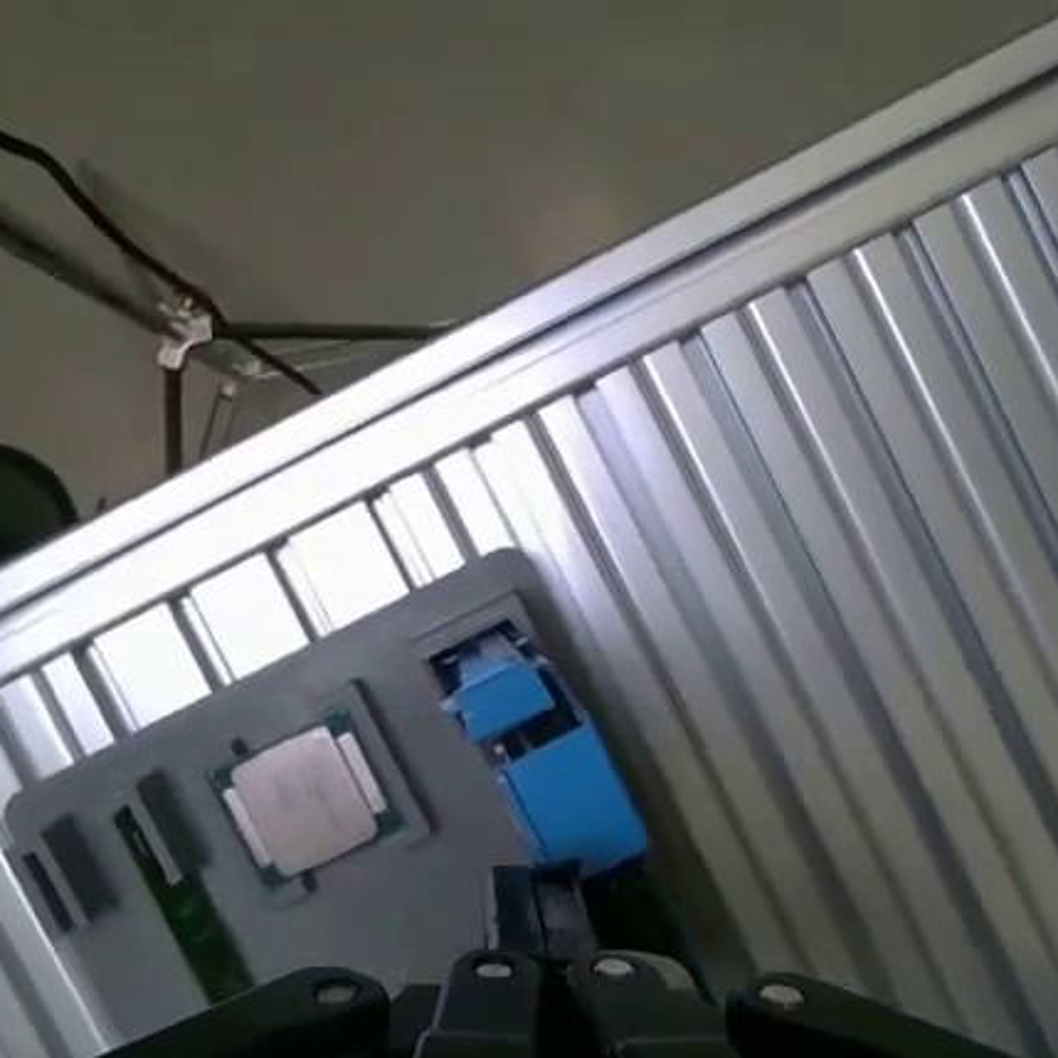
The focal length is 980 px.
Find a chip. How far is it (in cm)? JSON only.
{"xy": [304, 800], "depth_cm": 32.2}
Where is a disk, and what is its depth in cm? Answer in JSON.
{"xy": [561, 790], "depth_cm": 18.5}
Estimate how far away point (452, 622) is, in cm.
32.5
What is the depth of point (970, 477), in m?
0.332
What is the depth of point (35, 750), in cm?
34.4
